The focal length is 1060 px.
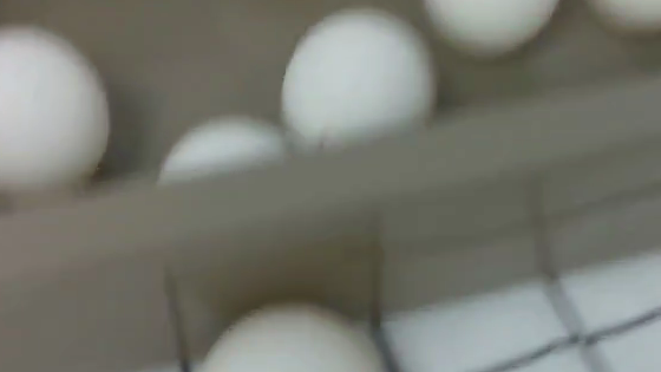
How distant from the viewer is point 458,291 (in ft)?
0.86

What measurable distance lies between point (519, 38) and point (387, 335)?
99mm

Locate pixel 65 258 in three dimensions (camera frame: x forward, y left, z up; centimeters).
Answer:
(16.7, 4.1, -1.1)

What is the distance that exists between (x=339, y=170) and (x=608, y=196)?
0.257 feet

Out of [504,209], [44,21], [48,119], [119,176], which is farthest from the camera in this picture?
[44,21]

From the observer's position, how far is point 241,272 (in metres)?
0.21

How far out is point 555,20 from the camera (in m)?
0.33

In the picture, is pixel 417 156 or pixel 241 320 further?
pixel 241 320

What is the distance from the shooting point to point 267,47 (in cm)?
32.0

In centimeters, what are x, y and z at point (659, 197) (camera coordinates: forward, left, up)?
(23.9, -7.5, -0.3)

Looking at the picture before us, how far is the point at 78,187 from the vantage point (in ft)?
0.93

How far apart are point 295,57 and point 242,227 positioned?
113mm

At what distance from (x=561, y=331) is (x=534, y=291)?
13mm

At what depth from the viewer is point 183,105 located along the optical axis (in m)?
0.30

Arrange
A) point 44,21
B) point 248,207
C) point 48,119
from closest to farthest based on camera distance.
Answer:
point 248,207, point 48,119, point 44,21

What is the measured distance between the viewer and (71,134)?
266 millimetres

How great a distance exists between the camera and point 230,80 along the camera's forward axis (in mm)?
311

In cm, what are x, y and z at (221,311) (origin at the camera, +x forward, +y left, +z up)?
(23.3, 2.4, -2.7)

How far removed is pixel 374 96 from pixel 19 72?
0.278ft

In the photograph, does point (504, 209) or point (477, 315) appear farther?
point (477, 315)

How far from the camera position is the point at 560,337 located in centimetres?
26.4

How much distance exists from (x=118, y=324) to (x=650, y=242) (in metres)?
0.13

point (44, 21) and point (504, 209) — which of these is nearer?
point (504, 209)
